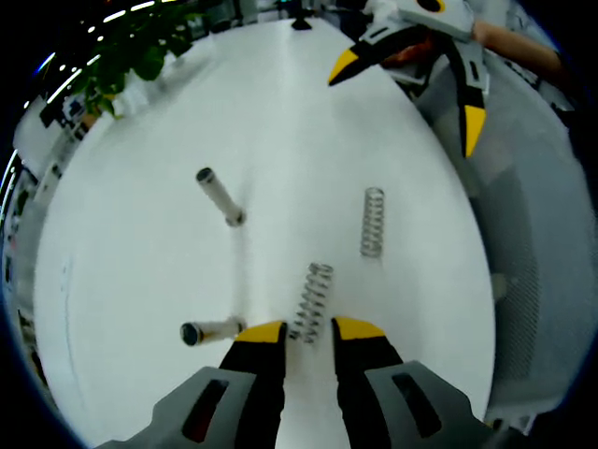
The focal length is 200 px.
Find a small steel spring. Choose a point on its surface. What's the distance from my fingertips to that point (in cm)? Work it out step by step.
Where the fingertips would meet: pixel (310, 322), depth ≈ 11.6 cm
Small steel spring: pixel (312, 304), depth ≈ 12.4 cm
Ahead = object depth − fingertip depth = 12.4 − 11.6 = 0.8 cm
Right of the fingertips ≈ 0.1 cm
Down from the fingertips ≈ -0.9 cm
Distance = √(ahead² + right² + down²) = √(0.8² + 0.1² + (-0.9)²) = 1.2 cm
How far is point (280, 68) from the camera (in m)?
0.28
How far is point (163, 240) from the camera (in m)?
0.15
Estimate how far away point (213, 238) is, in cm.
14.7
